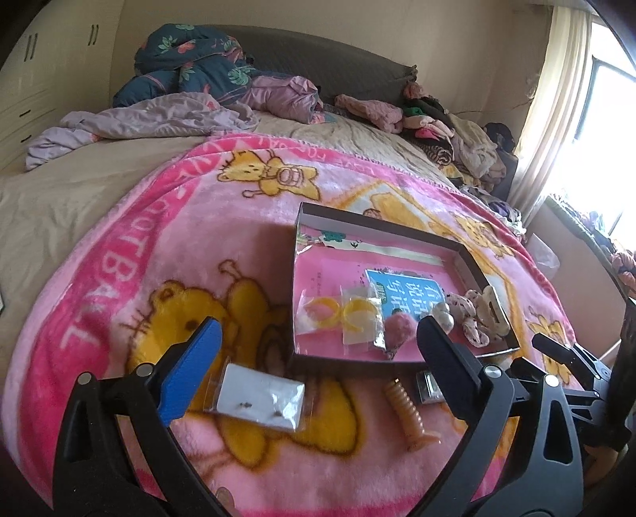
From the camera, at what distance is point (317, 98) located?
3.409ft

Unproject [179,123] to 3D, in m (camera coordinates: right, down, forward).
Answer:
(-0.420, -0.397, 0.583)

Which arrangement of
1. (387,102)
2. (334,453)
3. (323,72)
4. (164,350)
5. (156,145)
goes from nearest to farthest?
1. (334,453)
2. (164,350)
3. (156,145)
4. (323,72)
5. (387,102)

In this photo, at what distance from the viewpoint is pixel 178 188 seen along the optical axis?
0.339 metres

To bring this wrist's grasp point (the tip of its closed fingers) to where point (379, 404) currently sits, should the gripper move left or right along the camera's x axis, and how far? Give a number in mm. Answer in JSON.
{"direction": "right", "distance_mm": 57}

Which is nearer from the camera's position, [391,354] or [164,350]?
[164,350]

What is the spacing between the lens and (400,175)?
2.358 ft

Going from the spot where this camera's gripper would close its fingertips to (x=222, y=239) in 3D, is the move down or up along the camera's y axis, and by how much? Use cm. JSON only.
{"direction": "up", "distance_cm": 5.3}

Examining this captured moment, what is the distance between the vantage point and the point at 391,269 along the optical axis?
0.337 metres

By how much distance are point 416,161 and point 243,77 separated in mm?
926

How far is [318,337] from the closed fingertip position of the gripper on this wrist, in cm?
10.3

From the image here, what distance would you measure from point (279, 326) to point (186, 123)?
0.698m

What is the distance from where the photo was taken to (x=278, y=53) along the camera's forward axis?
1.415 m

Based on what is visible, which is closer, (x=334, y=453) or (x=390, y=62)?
(x=334, y=453)

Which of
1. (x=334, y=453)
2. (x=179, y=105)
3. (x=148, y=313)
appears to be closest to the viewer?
(x=334, y=453)

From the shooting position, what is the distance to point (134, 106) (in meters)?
0.600

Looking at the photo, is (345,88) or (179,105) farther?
(345,88)

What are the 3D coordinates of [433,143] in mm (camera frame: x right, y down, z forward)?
(807, -763, 1445)

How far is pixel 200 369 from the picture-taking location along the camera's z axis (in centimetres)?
8.4

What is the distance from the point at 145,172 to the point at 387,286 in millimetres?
511

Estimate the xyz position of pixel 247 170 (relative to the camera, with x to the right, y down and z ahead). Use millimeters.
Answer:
(-140, -168, 459)

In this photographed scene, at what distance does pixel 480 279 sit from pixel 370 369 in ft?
0.904

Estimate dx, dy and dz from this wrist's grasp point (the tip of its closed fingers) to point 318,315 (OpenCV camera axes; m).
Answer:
(0.002, 0.024, 0.096)

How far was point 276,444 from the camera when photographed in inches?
5.59

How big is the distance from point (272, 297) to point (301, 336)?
0.053m

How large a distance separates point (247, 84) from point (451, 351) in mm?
1264

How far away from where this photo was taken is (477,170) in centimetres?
143.3
